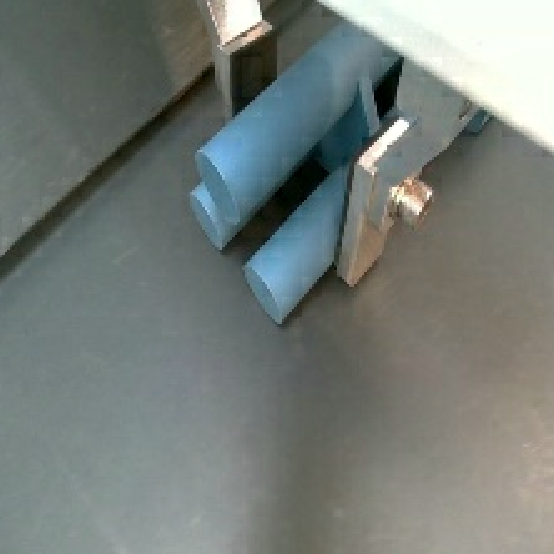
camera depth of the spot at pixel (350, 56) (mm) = 132
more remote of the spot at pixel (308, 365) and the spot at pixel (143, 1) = spot at pixel (143, 1)
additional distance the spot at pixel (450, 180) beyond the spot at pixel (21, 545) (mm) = 51
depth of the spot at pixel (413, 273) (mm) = 143
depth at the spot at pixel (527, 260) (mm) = 145
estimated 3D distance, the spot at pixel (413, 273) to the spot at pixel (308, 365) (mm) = 48
